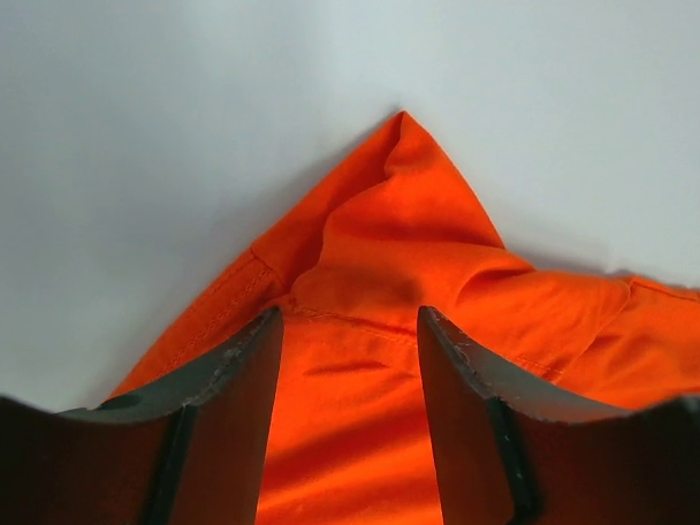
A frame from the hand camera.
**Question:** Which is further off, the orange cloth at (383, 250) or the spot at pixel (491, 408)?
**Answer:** the orange cloth at (383, 250)

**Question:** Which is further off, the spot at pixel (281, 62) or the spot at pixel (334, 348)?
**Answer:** the spot at pixel (334, 348)

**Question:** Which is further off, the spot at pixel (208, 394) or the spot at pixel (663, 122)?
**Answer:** the spot at pixel (663, 122)

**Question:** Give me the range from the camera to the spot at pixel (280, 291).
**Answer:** 15.6 cm

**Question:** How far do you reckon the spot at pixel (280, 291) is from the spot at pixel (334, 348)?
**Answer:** 3.1 cm

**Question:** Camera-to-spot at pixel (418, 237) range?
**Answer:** 17.5 cm

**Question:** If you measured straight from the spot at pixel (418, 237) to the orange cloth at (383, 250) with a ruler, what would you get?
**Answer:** 1.7 cm

